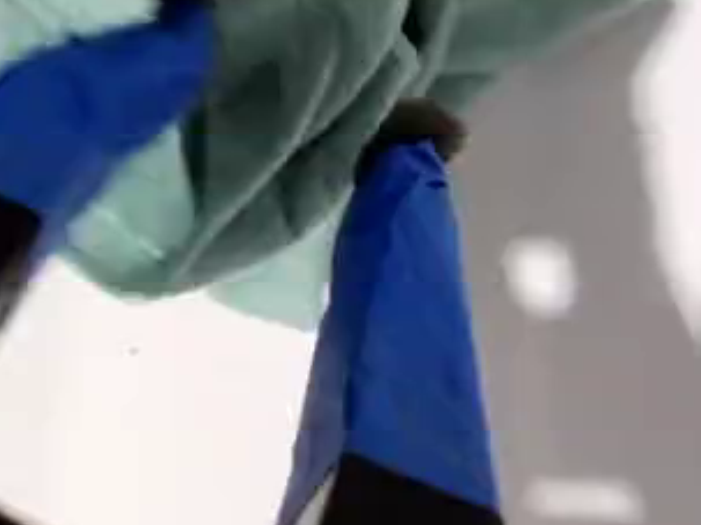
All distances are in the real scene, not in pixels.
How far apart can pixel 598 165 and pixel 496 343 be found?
52 mm

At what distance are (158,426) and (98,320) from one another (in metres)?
0.04

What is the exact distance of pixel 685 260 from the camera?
253 millimetres

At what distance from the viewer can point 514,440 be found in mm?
284

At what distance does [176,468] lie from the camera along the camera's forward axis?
0.33m

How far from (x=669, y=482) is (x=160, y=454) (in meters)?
0.14

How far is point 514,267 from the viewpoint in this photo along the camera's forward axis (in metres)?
0.27

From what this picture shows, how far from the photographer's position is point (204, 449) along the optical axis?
12.65 inches

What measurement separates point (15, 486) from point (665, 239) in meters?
0.21

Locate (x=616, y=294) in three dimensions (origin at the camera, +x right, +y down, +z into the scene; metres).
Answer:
(0.061, 0.007, 0.262)

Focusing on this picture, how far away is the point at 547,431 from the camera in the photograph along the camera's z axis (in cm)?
28.0

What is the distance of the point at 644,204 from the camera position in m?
0.25

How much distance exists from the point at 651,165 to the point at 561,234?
26mm

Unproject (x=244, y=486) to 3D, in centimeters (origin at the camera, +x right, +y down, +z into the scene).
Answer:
(-3.0, 6.2, 32.0)

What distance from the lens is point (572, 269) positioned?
26.4 centimetres

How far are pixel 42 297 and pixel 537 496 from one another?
0.15 meters

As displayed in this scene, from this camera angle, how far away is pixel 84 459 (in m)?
0.34

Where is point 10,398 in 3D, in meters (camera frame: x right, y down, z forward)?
(-0.101, 0.041, 0.341)
